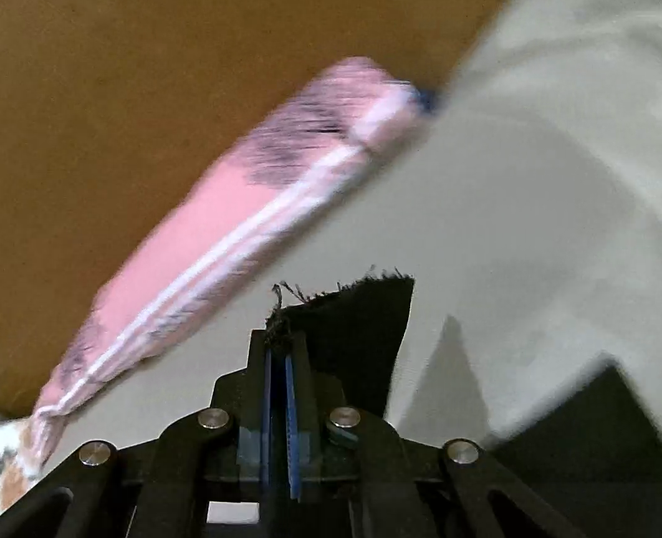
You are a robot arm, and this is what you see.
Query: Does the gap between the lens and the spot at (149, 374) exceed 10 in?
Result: yep
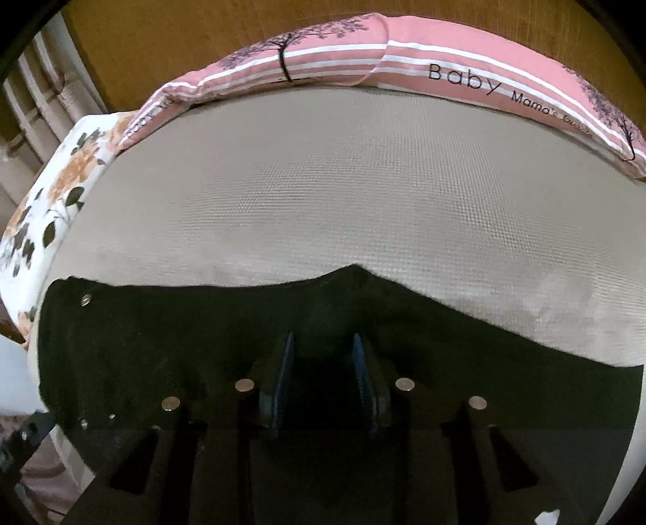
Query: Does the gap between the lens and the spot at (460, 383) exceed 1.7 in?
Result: yep
